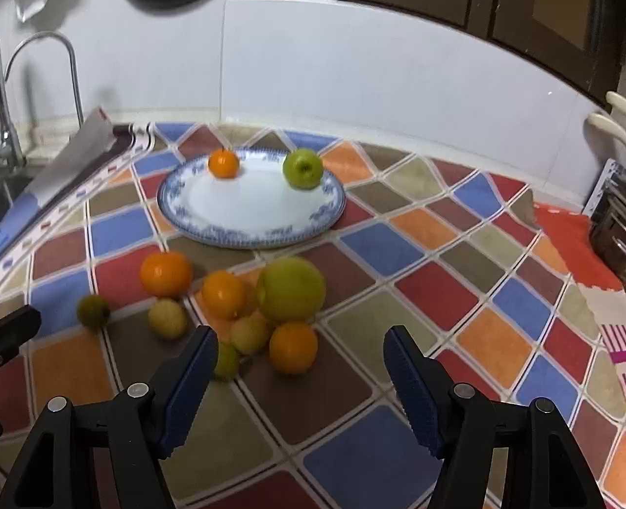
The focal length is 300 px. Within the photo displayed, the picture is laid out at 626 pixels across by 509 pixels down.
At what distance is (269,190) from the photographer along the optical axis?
1.170ft

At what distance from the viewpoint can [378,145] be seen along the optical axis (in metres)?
0.418

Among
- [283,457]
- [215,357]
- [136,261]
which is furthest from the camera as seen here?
[136,261]

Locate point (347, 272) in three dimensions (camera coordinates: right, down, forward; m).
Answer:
(0.031, 0.017, 0.271)

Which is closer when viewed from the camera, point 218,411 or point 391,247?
point 218,411

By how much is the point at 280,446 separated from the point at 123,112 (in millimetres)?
561

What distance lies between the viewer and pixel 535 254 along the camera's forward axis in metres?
0.336

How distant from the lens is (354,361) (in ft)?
0.670

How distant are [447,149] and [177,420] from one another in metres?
0.485

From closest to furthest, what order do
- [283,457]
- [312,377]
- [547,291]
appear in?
[283,457], [312,377], [547,291]

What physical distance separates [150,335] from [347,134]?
37.3 centimetres

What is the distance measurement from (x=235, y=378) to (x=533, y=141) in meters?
0.547

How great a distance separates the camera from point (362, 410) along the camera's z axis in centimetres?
17.6

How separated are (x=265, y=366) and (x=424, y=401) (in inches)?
5.43

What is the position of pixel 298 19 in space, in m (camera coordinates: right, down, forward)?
(-0.017, -0.321, 0.323)

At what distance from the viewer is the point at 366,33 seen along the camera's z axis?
0.328m

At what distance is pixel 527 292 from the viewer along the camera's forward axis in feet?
0.911

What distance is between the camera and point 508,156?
415 mm

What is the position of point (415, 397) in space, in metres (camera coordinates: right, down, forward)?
(0.031, 0.043, 0.081)

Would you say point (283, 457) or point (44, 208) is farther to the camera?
point (44, 208)

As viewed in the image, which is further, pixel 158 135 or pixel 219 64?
pixel 158 135

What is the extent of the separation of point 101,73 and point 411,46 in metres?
0.519

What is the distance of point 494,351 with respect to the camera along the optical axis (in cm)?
21.8
